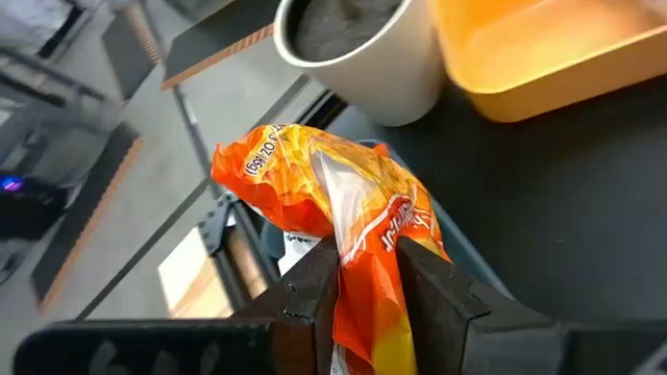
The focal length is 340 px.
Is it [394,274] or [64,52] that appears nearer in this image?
[394,274]

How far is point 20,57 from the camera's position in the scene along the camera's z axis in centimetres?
247.9

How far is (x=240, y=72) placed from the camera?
2.035 m

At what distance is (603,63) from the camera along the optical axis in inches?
8.88

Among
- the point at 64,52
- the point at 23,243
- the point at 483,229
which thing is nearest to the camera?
the point at 483,229

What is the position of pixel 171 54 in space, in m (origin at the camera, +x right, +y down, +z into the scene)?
(-1.265, -1.042, 2.566)

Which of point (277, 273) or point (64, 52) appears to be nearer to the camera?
point (277, 273)

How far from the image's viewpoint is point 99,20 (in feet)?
11.739

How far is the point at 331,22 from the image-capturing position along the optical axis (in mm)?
283

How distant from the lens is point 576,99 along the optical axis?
270 mm

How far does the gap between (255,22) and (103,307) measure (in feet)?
6.565

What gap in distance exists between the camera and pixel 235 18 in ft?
7.400

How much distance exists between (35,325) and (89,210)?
2.847ft

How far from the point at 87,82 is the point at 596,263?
4.158 metres

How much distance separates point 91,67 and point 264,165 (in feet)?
13.780

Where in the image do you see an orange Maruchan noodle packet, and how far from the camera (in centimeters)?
[312,182], 10.5 centimeters

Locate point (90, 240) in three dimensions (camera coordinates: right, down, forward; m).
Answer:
(-1.746, 0.351, 2.368)

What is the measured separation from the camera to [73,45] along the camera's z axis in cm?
376.5
